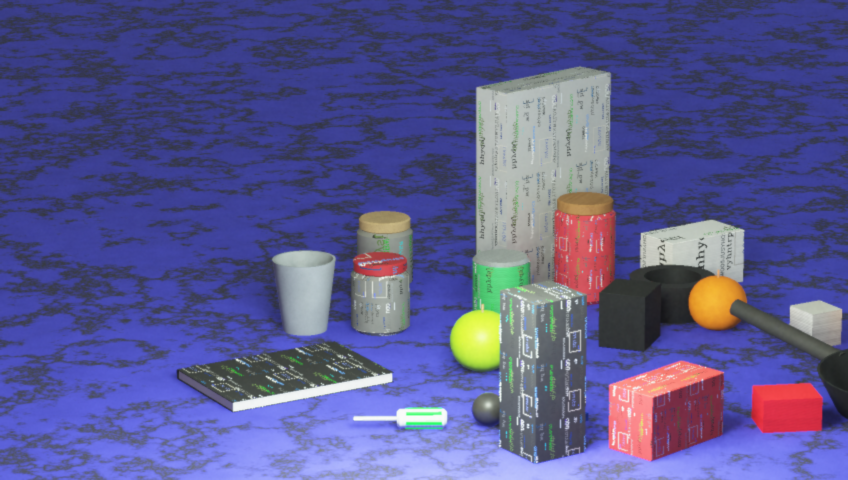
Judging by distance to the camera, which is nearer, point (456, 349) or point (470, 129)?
point (456, 349)

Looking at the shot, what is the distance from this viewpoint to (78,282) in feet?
12.443

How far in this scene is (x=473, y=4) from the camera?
5.847 m

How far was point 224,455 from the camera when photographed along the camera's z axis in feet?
10.193

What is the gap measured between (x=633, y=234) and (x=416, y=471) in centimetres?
105.7

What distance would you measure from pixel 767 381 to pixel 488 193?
51.5cm

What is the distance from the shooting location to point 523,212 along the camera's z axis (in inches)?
144.64

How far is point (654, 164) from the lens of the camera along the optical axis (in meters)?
4.446

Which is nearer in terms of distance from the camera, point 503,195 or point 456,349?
point 456,349

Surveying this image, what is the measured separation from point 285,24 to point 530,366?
267.9cm

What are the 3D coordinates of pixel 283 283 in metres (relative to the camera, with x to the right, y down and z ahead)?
(-0.181, 0.056, 3.531)

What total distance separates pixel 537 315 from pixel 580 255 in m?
0.634

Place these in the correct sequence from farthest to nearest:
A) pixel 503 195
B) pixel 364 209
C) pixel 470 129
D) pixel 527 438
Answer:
1. pixel 470 129
2. pixel 364 209
3. pixel 503 195
4. pixel 527 438

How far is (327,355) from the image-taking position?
3.423 m

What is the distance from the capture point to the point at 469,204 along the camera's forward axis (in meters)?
4.200

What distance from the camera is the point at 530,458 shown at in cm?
307.9

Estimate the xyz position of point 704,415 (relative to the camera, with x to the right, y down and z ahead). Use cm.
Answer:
(32.0, 20.0, 313.4)
